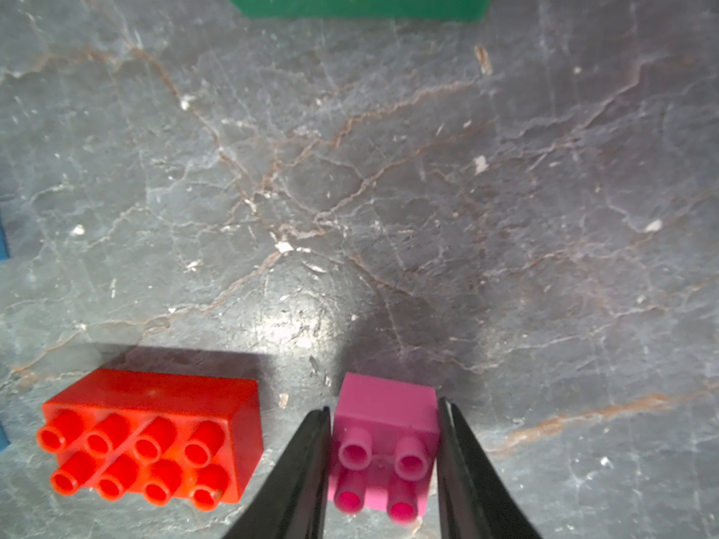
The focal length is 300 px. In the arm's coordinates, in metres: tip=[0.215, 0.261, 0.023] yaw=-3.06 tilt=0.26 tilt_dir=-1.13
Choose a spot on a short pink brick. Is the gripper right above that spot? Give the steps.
Short pink brick: pixel (387, 467)
Spot straight below the gripper: (394, 436)
Gap right in the image ≈ -0.001 m
Gap up in the image ≈ -0.001 m
Image right, in the arm's axes = (cos(yaw), sin(yaw)) = (cos(-3.06), sin(-3.06)) = (-0.997, -0.082)
Image up, in the arm's axes = (-sin(yaw), cos(yaw)) = (0.082, -0.997)
Move = gap right · image right + gap up · image up = -0.001 · (-0.997, -0.082) + (-0.001) · (0.082, -0.997) = (0.001, 0.001) m
Target = tip + move = (0.215, 0.261) + (0.001, 0.001) = (0.216, 0.262) m
Distance to move = √(0.001² + 0.001²) = 0.001 m
Lined up (within 0.02 m)? 0.001 < 0.02, so yes
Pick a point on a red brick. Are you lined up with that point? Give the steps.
Red brick: pixel (154, 439)
Spot straight below the gripper: (394, 436)
Gap right in the image ≈ -0.073 m
Gap up in the image ≈ 0.000 m
Image right, in the arm's axes = (cos(yaw), sin(yaw)) = (cos(-3.06), sin(-3.06)) = (-0.997, -0.082)
Image up, in the arm's axes = (-sin(yaw), cos(yaw)) = (0.082, -0.997)
Move = gap right · image right + gap up · image up = -0.073 · (-0.997, -0.082) + 0.000 · (0.082, -0.997) = (0.073, 0.006) m
Target = tip + move = (0.215, 0.261) + (0.073, 0.006) = (0.288, 0.267) m
Distance to move = √(0.073² + 0.006²) = 0.073 m
Lined up (within 0.02 m)? 0.073 ≥ 0.02, so no
